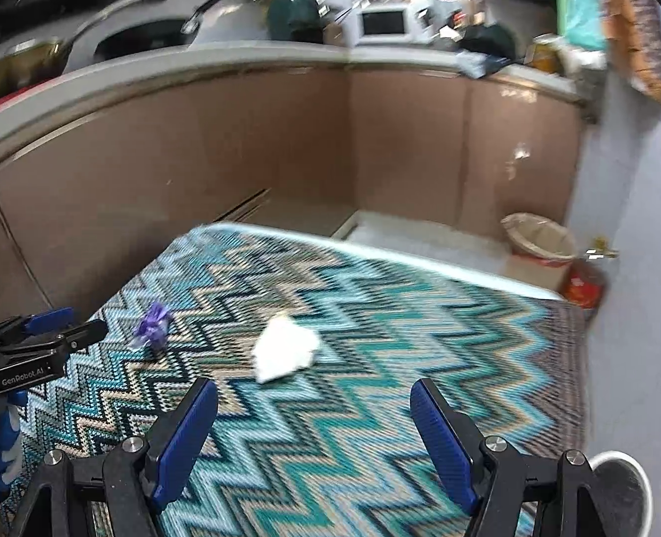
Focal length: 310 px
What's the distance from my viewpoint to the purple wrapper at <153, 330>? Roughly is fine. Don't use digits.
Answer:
twenty-seven centimetres
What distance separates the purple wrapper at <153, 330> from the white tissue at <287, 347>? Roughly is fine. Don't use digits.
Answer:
fourteen centimetres
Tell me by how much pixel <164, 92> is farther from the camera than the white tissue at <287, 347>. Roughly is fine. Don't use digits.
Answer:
fifteen centimetres
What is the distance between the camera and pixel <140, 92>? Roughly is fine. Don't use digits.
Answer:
thirty-eight centimetres
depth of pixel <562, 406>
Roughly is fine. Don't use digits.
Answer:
twenty centimetres
